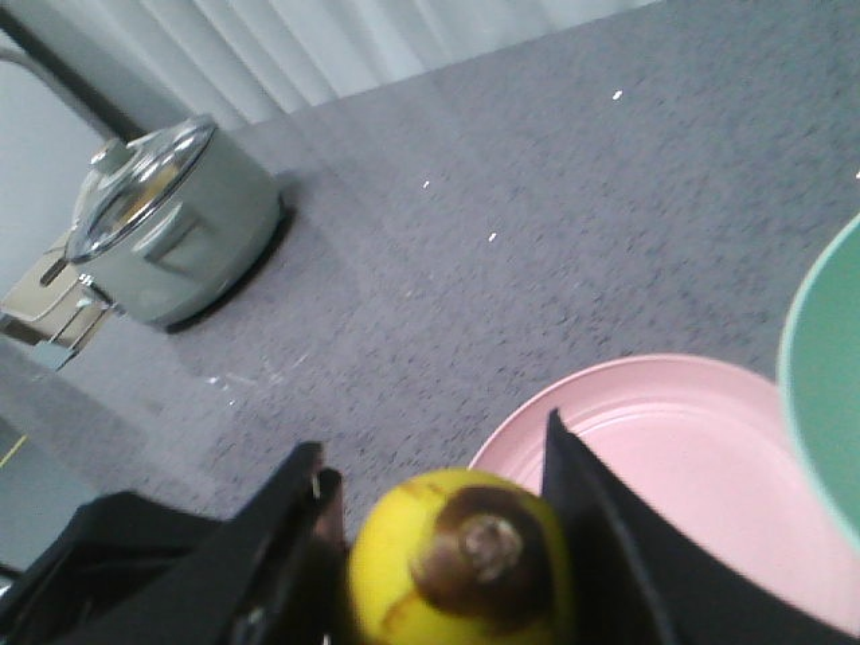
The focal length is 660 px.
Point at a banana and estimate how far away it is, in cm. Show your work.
Location: (458, 556)
Endpoints: (350, 556), (567, 556)
Span in pixels = 567 - 350 = 217 px
Real span: about 2.5 cm
Depth = focal length * real span / span in pixels = 660 * 2.5 / 217 = 7.6 cm
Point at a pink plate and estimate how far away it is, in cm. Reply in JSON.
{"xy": [688, 430], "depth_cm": 33.7}
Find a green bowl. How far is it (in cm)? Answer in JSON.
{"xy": [820, 348], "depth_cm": 24.4}
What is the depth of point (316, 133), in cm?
100.5
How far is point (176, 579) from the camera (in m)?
0.071
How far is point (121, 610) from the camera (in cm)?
6.7
